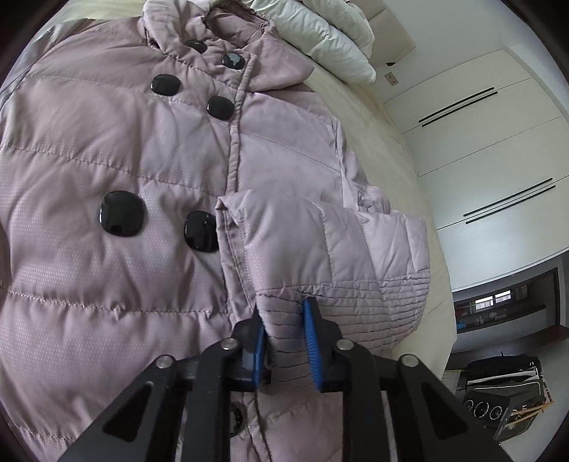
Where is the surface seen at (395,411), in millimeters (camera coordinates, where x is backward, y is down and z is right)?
(-52, 57, 38)

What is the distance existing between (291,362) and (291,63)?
30.5cm

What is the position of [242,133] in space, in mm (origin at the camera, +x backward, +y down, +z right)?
(-159, -94, -35)

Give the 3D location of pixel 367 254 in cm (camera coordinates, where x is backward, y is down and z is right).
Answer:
(-16.5, 0.6, 6.6)

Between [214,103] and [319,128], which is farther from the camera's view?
[319,128]

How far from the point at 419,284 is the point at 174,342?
223 millimetres

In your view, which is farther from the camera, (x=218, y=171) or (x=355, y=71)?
(x=355, y=71)

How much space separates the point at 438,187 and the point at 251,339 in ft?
6.12

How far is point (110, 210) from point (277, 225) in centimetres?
8.9

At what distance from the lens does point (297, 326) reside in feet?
0.36

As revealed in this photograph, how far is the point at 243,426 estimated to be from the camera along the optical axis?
8.7cm

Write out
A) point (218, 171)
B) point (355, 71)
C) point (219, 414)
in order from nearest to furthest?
1. point (219, 414)
2. point (218, 171)
3. point (355, 71)

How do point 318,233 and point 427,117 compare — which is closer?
point 318,233

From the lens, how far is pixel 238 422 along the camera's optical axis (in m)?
0.09

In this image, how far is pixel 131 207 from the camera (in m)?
0.09

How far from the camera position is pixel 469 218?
1179 mm

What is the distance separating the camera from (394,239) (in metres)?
0.19

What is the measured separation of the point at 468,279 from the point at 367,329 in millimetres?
1677

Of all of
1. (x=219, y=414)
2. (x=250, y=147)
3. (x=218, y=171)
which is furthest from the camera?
(x=250, y=147)

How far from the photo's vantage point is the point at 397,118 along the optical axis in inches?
64.80

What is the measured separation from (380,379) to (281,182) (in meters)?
0.15

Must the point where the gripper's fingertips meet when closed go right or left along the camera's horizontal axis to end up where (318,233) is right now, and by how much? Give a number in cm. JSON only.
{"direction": "right", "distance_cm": 2.2}

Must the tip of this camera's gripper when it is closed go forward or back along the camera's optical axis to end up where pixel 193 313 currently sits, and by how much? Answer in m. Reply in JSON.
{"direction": "back", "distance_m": 0.033}

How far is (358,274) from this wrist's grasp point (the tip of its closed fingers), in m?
0.06

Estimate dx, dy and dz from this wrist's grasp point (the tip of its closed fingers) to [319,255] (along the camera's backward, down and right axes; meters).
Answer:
(-0.001, -0.029, 0.021)

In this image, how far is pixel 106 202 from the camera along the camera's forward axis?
7.7 centimetres

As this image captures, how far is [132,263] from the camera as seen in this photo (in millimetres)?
82
